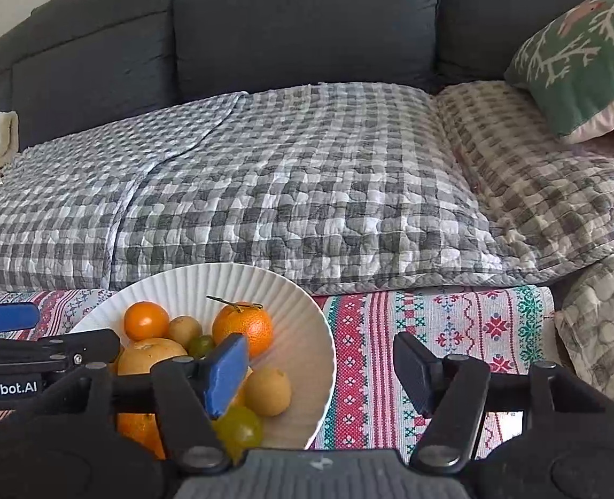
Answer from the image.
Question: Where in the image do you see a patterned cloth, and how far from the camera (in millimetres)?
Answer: x=458, y=324, 241 mm

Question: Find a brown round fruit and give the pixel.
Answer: x=267, y=390

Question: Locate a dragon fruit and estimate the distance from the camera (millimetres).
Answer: I'd need a view that shows the dragon fruit, and this one doesn't.

